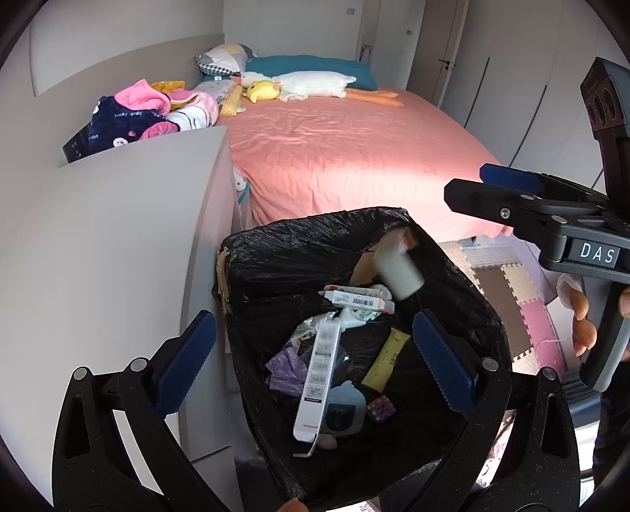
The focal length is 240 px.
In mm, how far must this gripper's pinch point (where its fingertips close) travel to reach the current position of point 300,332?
321

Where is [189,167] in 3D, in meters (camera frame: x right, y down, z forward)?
(-0.182, -0.119, 0.301)

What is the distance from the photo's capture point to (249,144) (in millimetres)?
878

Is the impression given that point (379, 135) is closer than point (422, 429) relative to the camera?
No

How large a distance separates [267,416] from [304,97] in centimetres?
159.2

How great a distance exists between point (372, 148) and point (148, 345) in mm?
1040

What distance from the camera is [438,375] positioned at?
0.077 m

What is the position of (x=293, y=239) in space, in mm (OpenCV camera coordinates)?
(-35, -18, 377)

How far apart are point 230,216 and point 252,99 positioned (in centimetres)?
115.0

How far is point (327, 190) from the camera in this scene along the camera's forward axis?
0.894m

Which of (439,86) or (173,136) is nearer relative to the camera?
(173,136)

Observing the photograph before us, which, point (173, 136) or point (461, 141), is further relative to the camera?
point (461, 141)

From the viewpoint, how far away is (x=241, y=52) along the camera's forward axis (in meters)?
1.386

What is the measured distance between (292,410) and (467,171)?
3.884 ft

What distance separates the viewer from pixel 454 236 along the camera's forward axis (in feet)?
3.982

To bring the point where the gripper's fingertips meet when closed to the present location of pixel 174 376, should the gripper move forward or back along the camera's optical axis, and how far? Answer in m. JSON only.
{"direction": "back", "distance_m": 0.065}

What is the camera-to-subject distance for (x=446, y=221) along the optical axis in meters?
1.092

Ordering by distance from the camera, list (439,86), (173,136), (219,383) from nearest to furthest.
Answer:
(219,383), (173,136), (439,86)

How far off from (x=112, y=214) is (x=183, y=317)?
0.196 m

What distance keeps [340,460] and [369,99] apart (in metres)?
1.780

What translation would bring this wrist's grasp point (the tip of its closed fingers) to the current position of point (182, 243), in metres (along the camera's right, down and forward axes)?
(-0.136, -0.042, 0.090)

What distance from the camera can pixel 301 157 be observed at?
0.864m

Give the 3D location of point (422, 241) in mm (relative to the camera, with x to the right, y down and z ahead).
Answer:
(176, -16, 379)

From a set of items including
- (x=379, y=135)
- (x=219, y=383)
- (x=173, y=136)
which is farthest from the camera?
(x=379, y=135)

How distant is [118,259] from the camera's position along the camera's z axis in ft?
0.648

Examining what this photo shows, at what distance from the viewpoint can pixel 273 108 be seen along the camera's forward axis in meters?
1.174

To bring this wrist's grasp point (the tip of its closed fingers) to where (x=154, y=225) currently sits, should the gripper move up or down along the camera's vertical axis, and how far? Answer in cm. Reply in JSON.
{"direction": "up", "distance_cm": 6.4}
